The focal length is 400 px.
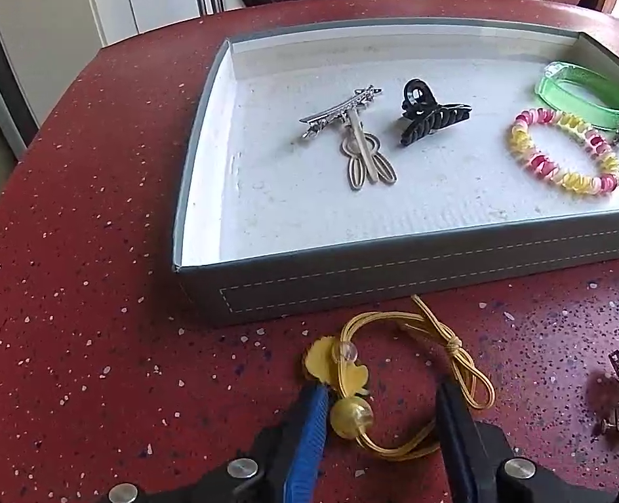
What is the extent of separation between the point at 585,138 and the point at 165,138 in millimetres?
260

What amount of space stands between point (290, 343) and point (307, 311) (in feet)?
0.04

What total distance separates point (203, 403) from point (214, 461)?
21mm

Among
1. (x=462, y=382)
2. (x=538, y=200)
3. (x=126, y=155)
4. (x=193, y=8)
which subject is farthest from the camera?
(x=193, y=8)

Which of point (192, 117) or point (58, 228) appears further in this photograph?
point (192, 117)

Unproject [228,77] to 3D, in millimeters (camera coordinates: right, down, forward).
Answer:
(-58, -116, 252)

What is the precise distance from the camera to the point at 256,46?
0.859 feet

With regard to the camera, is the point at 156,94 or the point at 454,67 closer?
the point at 454,67

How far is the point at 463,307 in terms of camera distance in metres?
0.14

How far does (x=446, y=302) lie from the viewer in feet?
0.47

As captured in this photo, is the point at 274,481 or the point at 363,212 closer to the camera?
the point at 274,481

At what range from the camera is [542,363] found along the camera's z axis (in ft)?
0.40

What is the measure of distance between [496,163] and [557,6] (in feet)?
1.40

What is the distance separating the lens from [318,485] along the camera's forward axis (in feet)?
0.36

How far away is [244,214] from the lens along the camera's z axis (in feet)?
0.61

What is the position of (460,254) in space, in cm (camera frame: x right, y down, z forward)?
(5.0, 0.1, 12.8)

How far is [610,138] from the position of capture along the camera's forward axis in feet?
0.64

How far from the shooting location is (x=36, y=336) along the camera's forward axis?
0.16 m

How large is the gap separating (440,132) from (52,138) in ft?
1.01

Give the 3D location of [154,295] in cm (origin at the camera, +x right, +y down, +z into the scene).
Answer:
(-6.8, 1.8, 16.7)

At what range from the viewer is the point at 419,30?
25.9 centimetres

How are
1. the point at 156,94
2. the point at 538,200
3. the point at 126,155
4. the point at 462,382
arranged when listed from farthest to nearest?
the point at 156,94, the point at 126,155, the point at 538,200, the point at 462,382

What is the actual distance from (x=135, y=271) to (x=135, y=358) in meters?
0.04
